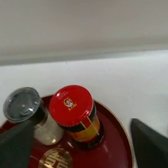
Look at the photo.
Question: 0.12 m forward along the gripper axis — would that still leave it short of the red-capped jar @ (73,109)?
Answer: nope

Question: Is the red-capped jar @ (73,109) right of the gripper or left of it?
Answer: left

